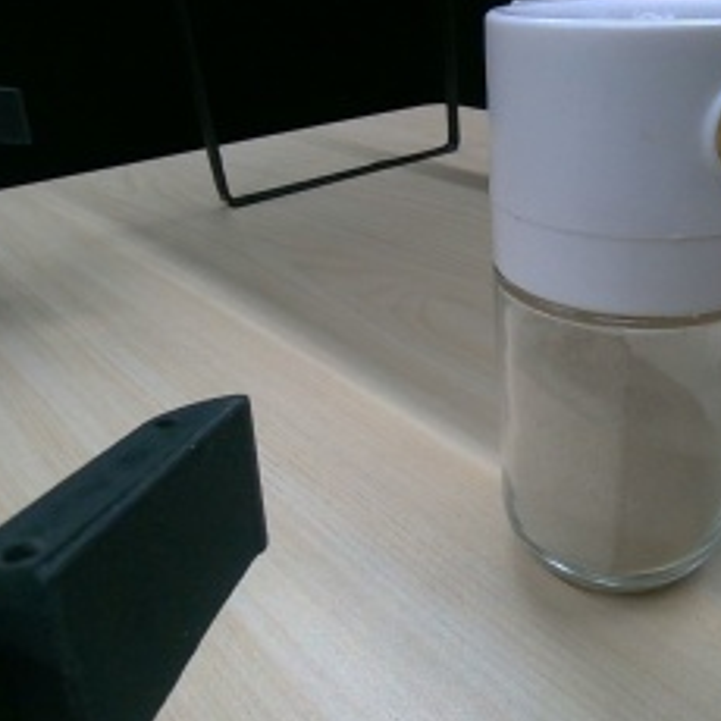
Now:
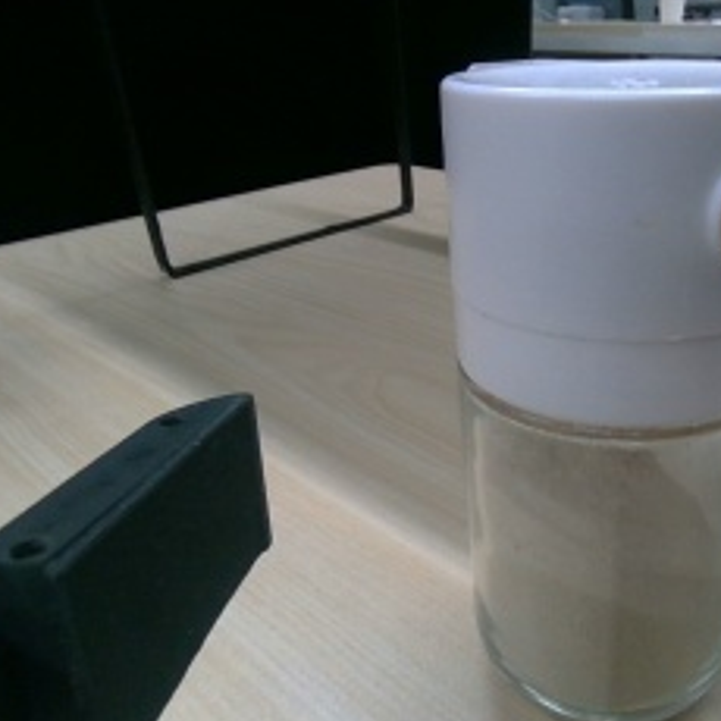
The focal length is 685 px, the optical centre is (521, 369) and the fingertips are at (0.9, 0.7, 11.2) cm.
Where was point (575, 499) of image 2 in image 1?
[588, 381]
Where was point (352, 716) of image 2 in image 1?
[395, 572]
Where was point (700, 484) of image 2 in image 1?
[699, 370]
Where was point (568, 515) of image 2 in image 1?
[583, 395]
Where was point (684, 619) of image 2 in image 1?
[683, 493]
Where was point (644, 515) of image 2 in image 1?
[648, 396]
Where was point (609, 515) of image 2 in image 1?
[617, 395]
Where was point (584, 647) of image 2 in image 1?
[590, 517]
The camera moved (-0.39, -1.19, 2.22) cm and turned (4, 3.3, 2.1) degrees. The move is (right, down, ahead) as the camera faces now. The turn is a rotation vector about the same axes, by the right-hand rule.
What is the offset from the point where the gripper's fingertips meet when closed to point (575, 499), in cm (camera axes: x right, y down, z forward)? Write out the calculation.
Match in image 1: (588, 381)
Lens distortion: small
With the camera's turn undone = (588, 381) rotated by (-4, -3.3, -2.1) degrees = (550, 427)
Shift in y = 427 - 499 = -72 px
Pixels from centre = 427 - 369 = 58 px
Depth = (focal length * move down - pixels from centre * move ahead) / shift = (685 * (-1.19) - 58 * 2.22) / (-72) = (-815.15 - 128.76) / (-72) = -943.91 / (-72) = 13.1 cm
Right of the camera = (x - centre x) * depth / focal length = (575 - 521) * 13.1 / 685 = 1.0 cm
Down from the camera = (y - centre y) * depth / focal length = (499 - 369) * 13.1 / 685 = 2.5 cm
From the fingertips = (right, down, depth) - fingertips = (1.0, 2.5, 13.1) - (0.9, 0.7, 11.2) = (0.1, 1.8, 1.9) cm
If I closed now, would that point be between the fingertips? no
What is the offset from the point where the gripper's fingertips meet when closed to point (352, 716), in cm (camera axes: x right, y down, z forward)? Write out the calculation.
Match in image 1: (395, 572)
Lens distortion: small
With the camera's turn undone = (395, 572) rotated by (-4, -3.3, -2.1) degrees = (359, 634)
Shift in y = 634 - 716 = -82 px
Pixels from centre = 634 - 369 = 265 px
Depth = (focal length * move down - pixels from centre * move ahead) / shift = (685 * (-1.19) - 265 * 2.22) / (-82) = (-815.15 - 588.3) / (-82) = -1403.45 / (-82) = 17.1 cm
Right of the camera = (x - centre x) * depth / focal length = (352 - 521) * 17.1 / 685 = -4.2 cm
Down from the camera = (y - centre y) * depth / focal length = (716 - 369) * 17.1 / 685 = 8.7 cm
From the fingertips = (right, down, depth) - fingertips = (-4.2, 8.7, 17.1) - (0.9, 0.7, 11.2) = (-5.1, 8.0, 5.9) cm
If I closed now, would that point be between the fingertips? no
